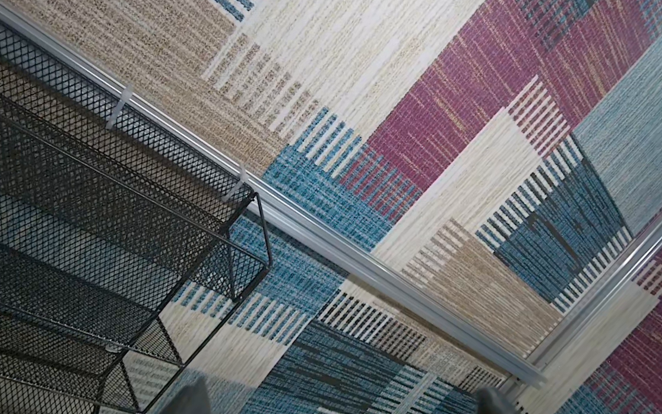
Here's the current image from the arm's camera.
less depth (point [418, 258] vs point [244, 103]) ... point [244, 103]
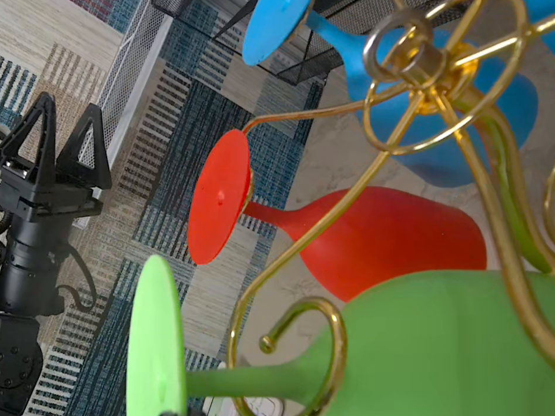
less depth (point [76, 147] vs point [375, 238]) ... point [375, 238]
